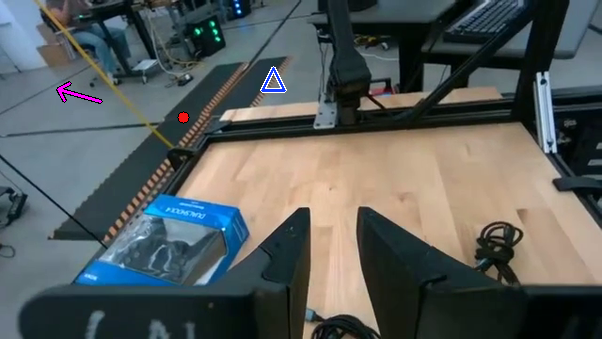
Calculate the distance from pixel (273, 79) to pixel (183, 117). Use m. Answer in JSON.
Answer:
{"estimate_m": 1.09}
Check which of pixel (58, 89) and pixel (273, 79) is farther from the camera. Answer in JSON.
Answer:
{"estimate": "pixel (58, 89)"}
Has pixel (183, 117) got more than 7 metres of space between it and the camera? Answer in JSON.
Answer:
{"estimate": false}
